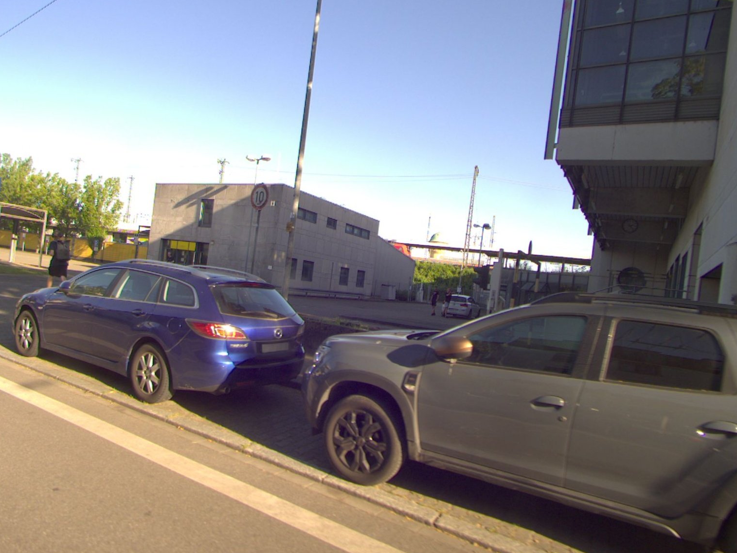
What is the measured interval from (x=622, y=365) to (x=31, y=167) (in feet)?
212

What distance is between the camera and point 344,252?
121ft

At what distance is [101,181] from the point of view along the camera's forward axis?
43.3 metres

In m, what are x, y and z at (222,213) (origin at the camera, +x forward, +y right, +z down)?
(32.25, -10.00, -4.08)

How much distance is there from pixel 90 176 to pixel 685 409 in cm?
4954

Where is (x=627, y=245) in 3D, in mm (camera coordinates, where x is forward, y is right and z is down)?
(32930, 17125, -1963)

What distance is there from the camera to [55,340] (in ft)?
19.9

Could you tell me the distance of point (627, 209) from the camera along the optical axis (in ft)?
68.4

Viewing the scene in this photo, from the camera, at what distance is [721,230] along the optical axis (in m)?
10.6

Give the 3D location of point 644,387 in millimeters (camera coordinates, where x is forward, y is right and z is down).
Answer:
(3057, 1703, 663)

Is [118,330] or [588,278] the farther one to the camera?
[588,278]

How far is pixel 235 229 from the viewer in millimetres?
31510

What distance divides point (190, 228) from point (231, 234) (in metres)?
4.07

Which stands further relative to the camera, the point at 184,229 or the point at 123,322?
the point at 184,229

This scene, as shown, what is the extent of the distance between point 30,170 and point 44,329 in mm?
58841

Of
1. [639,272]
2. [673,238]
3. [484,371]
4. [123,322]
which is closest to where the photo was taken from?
[484,371]

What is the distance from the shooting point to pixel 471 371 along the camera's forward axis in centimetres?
341

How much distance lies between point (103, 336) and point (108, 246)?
46.7 m

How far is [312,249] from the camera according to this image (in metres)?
33.3

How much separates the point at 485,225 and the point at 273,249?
23723 millimetres

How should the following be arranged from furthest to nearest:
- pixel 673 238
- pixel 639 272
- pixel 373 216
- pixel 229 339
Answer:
pixel 373 216 > pixel 639 272 > pixel 673 238 > pixel 229 339

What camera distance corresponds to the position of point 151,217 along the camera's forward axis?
117 ft

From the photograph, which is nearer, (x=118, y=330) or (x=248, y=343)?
(x=248, y=343)
